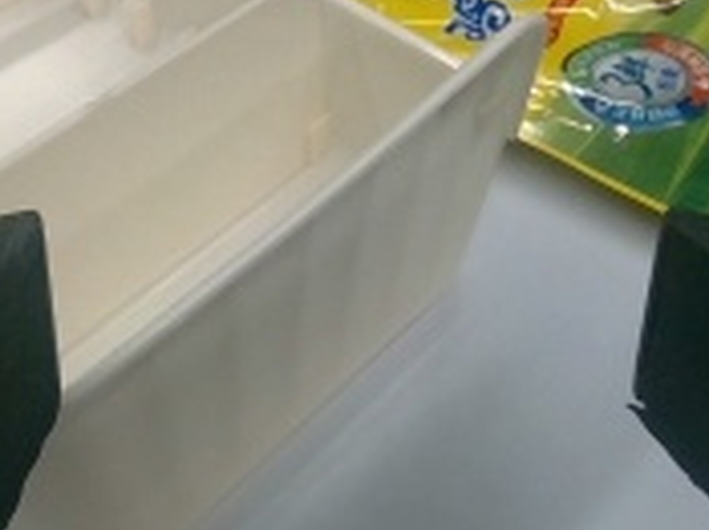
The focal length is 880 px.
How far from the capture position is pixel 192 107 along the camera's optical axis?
0.20 m

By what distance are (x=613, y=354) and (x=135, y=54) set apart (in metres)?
0.17

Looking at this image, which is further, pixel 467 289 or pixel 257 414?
pixel 467 289

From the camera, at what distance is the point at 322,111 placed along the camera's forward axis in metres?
0.23

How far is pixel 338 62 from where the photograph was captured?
0.22 meters

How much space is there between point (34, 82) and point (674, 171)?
18.7cm

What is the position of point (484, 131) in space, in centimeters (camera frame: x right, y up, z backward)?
(2.3, 2.4, -16.4)

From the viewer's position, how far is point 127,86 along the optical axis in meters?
0.18

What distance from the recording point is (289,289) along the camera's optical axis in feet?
0.44

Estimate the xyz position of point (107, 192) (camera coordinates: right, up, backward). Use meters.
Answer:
(-0.054, 0.016, -0.190)

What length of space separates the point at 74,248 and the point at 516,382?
0.11 metres

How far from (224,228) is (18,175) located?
0.07 metres

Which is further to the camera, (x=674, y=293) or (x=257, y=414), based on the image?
(x=257, y=414)

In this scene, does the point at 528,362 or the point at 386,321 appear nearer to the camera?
the point at 386,321

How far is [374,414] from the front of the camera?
0.20 meters

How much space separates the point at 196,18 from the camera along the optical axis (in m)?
0.25

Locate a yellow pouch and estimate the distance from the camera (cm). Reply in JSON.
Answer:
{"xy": [690, 46], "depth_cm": 25.8}

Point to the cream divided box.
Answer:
[46,107]

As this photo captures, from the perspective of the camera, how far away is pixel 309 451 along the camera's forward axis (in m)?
0.20
